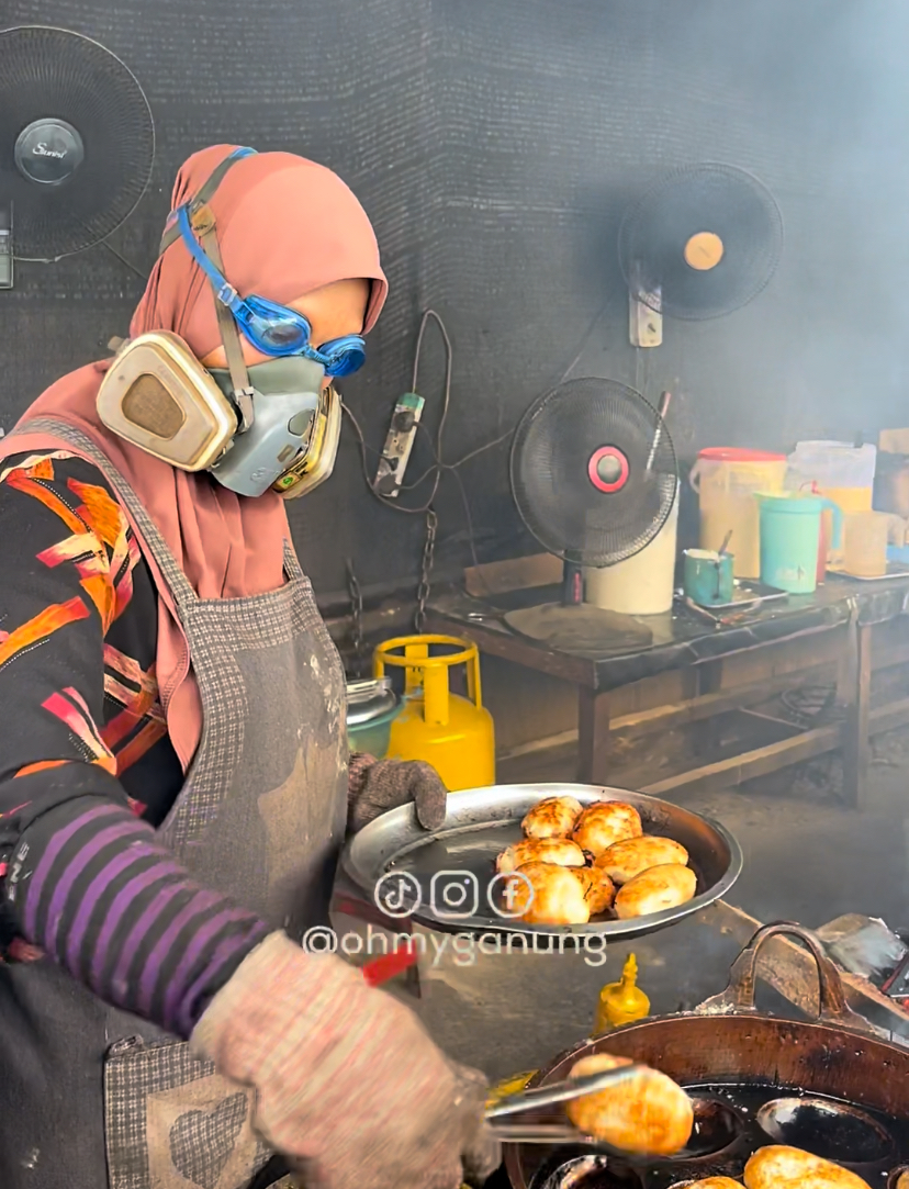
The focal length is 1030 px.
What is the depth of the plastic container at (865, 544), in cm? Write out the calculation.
Endpoints: (865, 512), (865, 578)
Actual size ~ 31.7 cm
Size in pixels = 578 - 512 = 66 px
Depth = focal length * actual size / size in pixels = 1030 * 31.7 / 66 = 494.7 cm
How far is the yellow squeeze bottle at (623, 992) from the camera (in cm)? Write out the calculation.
Endpoints: (630, 953), (630, 1023)
Actual size ~ 12.6 cm
Size in pixels = 1023 - 953 = 70 px
Depth = focal length * actual size / size in pixels = 1030 * 12.6 / 70 = 185.4 cm
